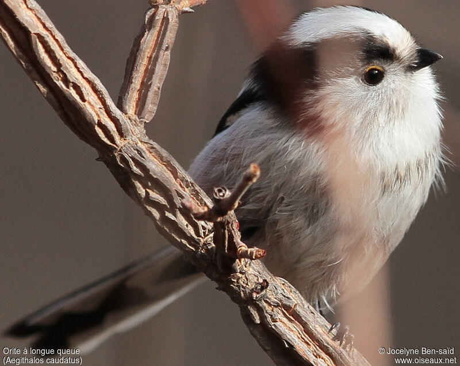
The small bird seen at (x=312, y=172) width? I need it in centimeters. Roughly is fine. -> about 5 cm
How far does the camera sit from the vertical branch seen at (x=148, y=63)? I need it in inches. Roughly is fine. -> about 7 in
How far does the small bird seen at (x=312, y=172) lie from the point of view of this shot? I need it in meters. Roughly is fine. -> about 0.22 m
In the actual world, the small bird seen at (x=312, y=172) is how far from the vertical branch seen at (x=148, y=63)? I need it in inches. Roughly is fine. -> about 2 in
